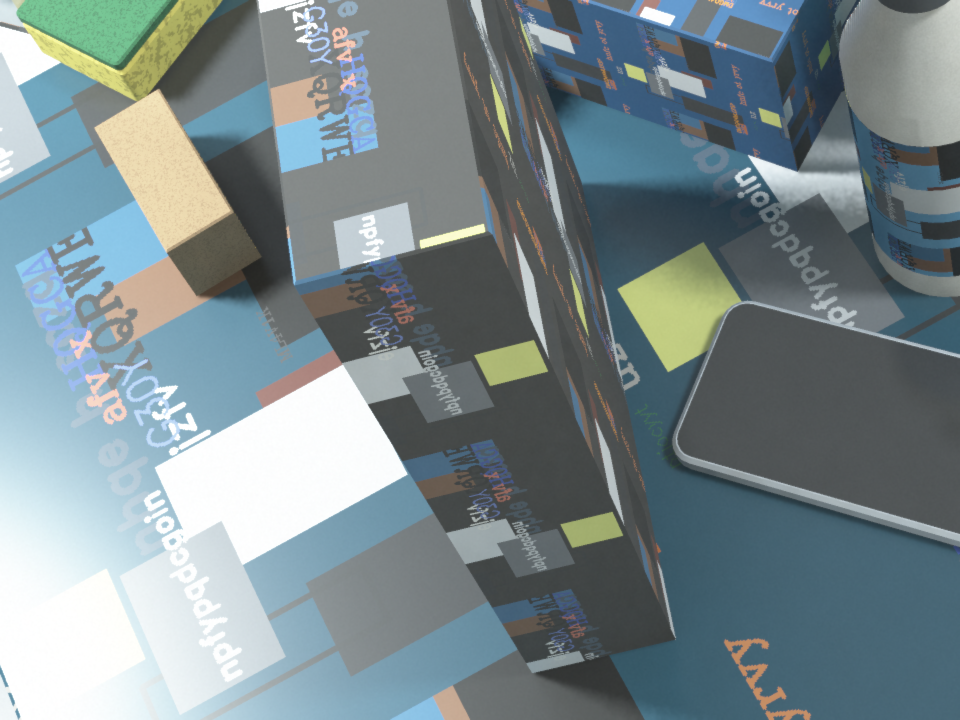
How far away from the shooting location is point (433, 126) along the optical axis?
2.043 feet

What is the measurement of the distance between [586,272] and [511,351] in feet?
0.676

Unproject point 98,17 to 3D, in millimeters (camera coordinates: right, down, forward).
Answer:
(-156, -140, 998)

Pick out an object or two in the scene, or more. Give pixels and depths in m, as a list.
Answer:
- box (469, 302): 0.631 m

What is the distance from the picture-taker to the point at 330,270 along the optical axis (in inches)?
24.01

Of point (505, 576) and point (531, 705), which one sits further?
point (531, 705)

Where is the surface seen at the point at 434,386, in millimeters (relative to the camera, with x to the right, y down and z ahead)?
(-12, 7, 666)

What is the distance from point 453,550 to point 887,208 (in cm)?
19.7

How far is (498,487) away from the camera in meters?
0.725

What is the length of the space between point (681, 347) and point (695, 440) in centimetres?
4.4

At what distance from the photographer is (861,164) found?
839 mm

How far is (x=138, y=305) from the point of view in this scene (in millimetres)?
964

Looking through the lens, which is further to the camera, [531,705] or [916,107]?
[531,705]

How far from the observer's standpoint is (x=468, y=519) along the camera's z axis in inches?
29.16

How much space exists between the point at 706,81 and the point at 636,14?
0.038m

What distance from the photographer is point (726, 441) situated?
869 mm

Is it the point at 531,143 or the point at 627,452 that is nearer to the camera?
the point at 531,143

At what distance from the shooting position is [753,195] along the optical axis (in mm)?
922
